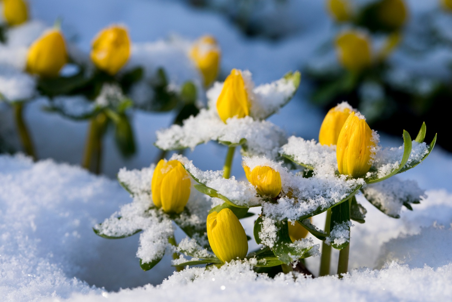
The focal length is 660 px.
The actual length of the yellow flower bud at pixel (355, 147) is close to 2 cm.
